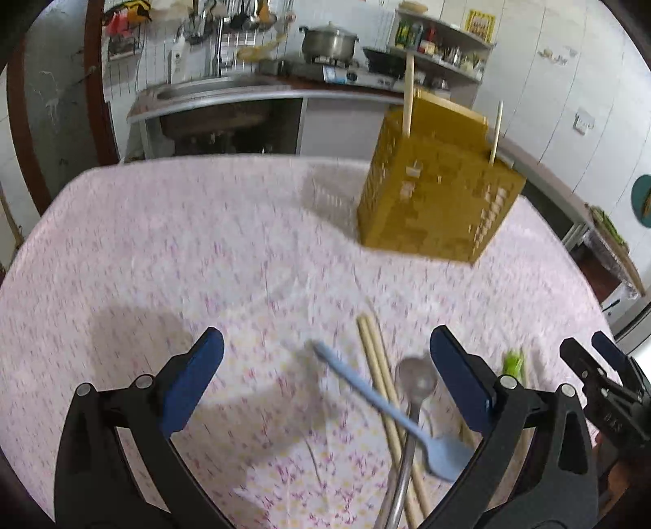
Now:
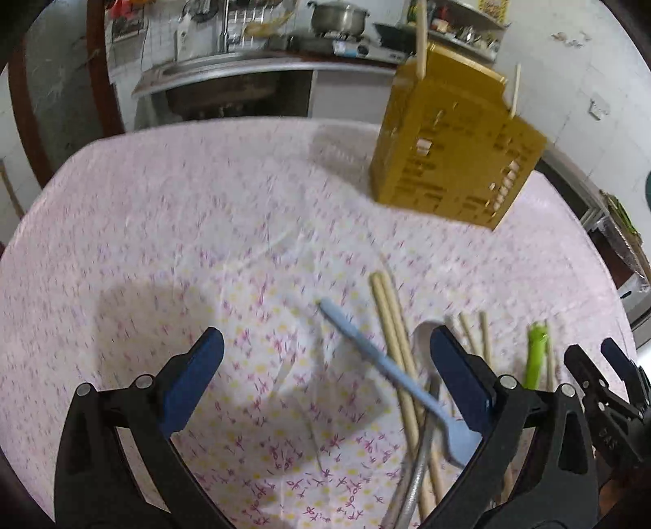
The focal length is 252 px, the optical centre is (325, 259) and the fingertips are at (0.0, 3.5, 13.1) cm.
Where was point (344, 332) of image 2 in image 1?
[335, 368]
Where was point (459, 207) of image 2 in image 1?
[439, 248]
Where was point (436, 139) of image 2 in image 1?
[418, 188]
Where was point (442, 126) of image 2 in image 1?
[425, 176]
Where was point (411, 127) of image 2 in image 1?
[396, 178]
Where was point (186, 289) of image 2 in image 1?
[195, 333]
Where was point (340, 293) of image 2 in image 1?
[331, 335]
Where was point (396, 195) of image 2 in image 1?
[381, 239]
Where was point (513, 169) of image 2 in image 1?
[492, 210]
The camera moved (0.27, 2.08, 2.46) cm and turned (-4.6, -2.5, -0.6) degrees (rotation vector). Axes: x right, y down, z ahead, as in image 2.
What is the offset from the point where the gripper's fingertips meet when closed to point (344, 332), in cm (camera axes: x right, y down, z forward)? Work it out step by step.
Match in image 1: (335, 368)
Lens distortion: too large to triangulate
Estimated depth ≈ 15.4 cm
Right of the camera = (x - centre x) × depth / focal length = (344 - 325) × 15.4 / 252 = 1.2 cm
Down from the camera = (y - centre y) × depth / focal length = (332 - 259) × 15.4 / 252 = 4.5 cm
Offset = (right, down, depth) - fingertips = (1.2, 4.5, 15.4) - (0.0, 3.5, 13.1) = (1.2, 1.0, 2.3) cm
If I closed now, would that point be between the fingertips? no
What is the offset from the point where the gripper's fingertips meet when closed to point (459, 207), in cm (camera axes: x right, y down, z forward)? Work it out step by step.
Match in image 1: (439, 248)
Lens distortion: too large to triangulate
Estimated depth ≈ 22.7 cm
Right of the camera ≈ 13.6 cm
Down from the camera ≈ -5.3 cm
Offset = (right, down, depth) - fingertips = (13.6, -5.3, 22.7) - (0.0, 3.5, 13.1) = (13.6, -8.8, 9.6) cm
If I closed now, would that point be between the fingertips? no
